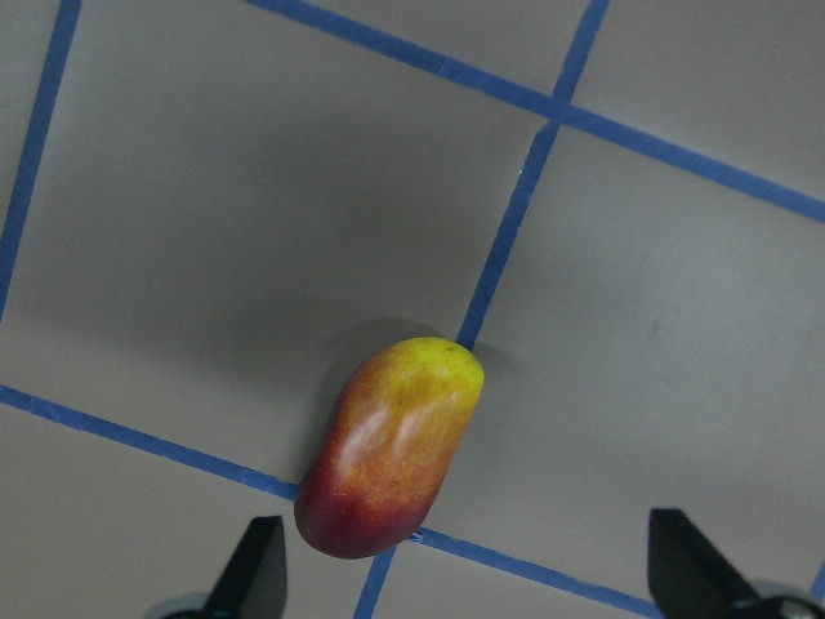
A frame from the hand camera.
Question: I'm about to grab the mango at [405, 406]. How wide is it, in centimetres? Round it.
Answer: about 6 cm

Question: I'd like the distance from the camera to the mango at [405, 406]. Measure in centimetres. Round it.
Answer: about 27 cm

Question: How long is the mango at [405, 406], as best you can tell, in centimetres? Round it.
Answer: about 11 cm

